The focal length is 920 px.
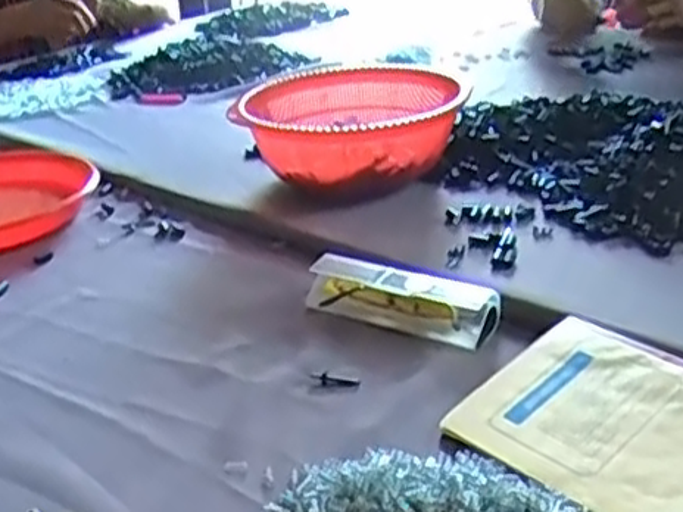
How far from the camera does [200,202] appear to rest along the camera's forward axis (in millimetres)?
994

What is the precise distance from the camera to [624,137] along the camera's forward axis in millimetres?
969

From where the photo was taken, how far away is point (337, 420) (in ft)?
2.066

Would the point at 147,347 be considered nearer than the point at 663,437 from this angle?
No

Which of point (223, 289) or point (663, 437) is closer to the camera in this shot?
point (663, 437)

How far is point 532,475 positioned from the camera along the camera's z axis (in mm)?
545

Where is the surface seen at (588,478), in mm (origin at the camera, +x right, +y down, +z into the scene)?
(144, 130, 539)

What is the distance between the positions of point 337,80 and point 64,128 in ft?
1.501

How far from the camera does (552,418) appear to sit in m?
0.584

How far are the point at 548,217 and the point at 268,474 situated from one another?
411 mm

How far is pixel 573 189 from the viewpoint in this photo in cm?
88.8

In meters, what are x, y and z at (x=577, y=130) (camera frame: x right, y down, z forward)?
(0.258, -0.137, 1.010)

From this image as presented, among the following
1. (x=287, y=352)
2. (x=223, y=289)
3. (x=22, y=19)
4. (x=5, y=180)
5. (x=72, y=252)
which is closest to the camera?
(x=287, y=352)

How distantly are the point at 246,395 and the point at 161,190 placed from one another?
430 millimetres

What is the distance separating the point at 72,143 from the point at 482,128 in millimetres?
552

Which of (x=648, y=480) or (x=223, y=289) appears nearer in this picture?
(x=648, y=480)

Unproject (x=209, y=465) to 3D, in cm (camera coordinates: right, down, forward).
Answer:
(-8.4, 13.3, 58.5)

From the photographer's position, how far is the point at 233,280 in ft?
2.732

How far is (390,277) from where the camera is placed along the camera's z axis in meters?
0.749

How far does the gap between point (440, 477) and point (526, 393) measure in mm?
105

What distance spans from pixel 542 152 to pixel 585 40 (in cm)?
58.7

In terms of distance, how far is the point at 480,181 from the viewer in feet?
3.144

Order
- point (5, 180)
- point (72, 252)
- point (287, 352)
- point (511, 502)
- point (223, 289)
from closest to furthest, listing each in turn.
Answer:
point (511, 502)
point (287, 352)
point (223, 289)
point (72, 252)
point (5, 180)
